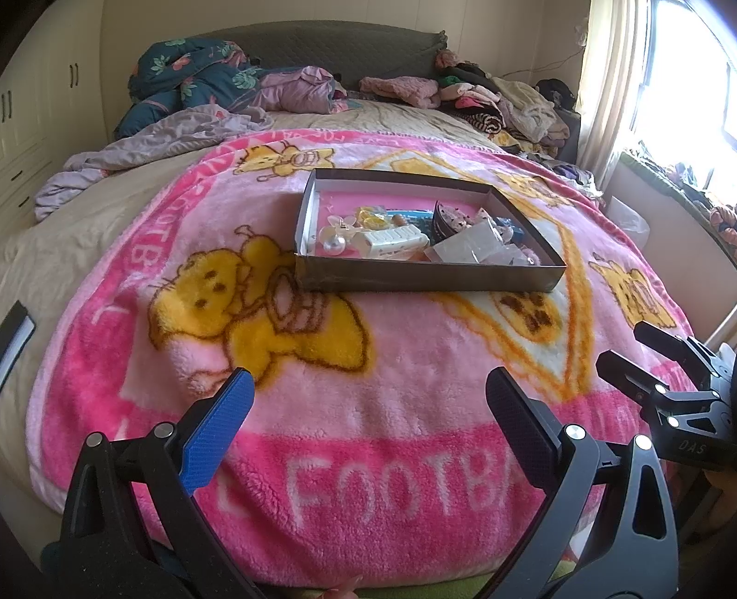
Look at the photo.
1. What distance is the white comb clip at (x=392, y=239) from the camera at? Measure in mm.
266 mm
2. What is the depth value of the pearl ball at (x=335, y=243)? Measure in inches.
11.3 in
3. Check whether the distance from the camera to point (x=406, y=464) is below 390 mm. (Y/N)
Y
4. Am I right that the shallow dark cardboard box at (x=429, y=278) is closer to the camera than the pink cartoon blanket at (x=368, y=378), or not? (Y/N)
N
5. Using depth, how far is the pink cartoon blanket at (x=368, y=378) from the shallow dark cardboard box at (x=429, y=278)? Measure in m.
0.109 m
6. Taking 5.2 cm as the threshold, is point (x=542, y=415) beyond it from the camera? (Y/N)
Y
